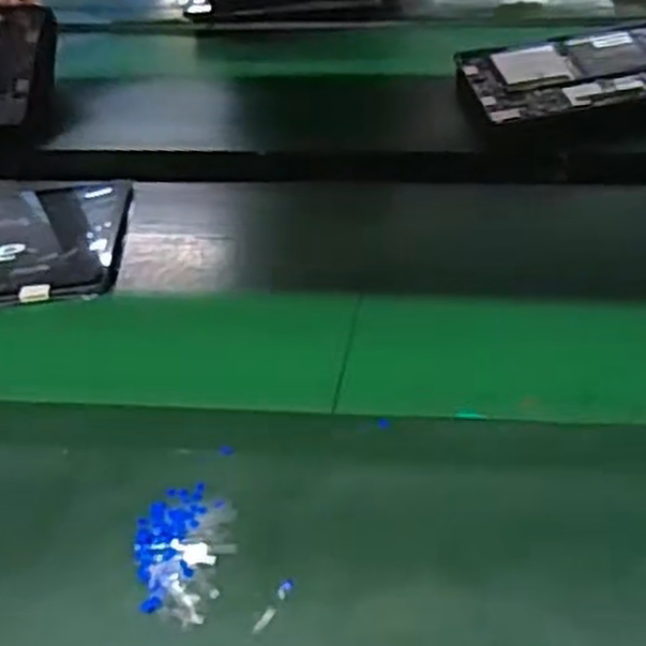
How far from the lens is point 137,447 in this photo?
57.7cm

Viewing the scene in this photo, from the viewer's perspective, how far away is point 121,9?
125.2 centimetres

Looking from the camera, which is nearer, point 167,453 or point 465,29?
point 167,453

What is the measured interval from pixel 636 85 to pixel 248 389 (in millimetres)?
524

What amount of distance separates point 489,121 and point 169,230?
337 mm

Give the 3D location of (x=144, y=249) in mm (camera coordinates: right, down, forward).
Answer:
(-160, -66, 765)

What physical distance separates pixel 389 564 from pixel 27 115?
702mm

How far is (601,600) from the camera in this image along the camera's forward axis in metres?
0.449

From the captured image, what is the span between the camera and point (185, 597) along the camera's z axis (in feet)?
1.638

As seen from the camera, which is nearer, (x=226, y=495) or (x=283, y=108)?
(x=226, y=495)

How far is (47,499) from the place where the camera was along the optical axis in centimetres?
56.0

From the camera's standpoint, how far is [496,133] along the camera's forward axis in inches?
32.09

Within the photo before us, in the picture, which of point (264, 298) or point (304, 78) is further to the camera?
point (304, 78)

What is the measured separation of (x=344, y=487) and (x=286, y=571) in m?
0.066

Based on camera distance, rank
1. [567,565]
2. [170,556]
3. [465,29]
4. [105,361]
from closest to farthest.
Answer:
[567,565] < [170,556] < [105,361] < [465,29]

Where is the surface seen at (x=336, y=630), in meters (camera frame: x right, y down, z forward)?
(0.009, 0.186, 0.470)

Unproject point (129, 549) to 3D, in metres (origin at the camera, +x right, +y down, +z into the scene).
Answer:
(-0.124, 0.148, 0.530)

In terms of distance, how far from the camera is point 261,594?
0.490m

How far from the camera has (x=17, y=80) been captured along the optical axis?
0.948 meters

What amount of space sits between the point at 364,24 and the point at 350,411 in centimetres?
68.6

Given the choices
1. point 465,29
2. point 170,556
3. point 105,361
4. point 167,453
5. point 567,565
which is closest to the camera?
point 567,565

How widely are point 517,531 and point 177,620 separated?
0.217m

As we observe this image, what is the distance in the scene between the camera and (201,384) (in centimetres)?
62.4
